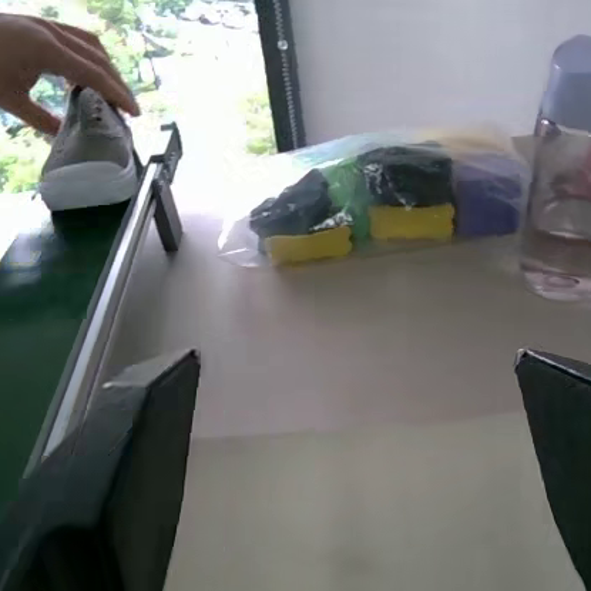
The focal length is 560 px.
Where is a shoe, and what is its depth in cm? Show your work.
Pixel: (89, 171)
Opposite edges: (51, 151), (131, 141)
Size in pixels = √((131 − 51)² + (151 − 141)²) = 81 px
Real size ≈ 6.1 cm
Depth = focal length × real size / size in pixels = 560 × 6.1 / 81 = 42.2 cm
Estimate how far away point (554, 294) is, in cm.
38.6
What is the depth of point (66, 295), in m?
0.319
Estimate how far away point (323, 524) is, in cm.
27.1
